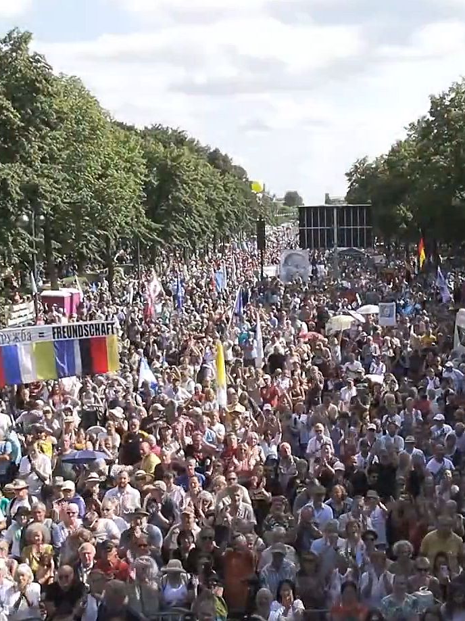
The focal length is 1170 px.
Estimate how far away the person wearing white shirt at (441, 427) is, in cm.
1445.3
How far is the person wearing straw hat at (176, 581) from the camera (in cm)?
946.1
